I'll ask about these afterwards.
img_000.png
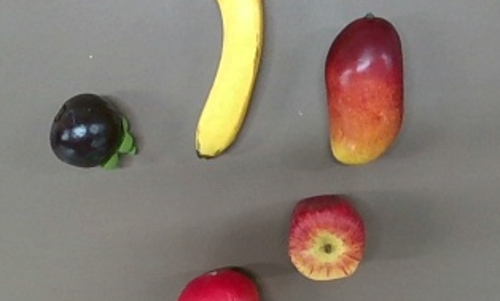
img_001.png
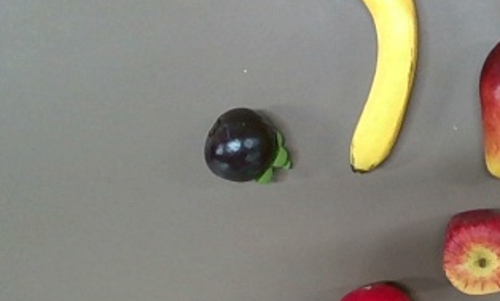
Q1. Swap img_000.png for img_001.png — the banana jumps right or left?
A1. right

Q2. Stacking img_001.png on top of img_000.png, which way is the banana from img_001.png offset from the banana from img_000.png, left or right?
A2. right

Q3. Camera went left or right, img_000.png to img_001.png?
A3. left

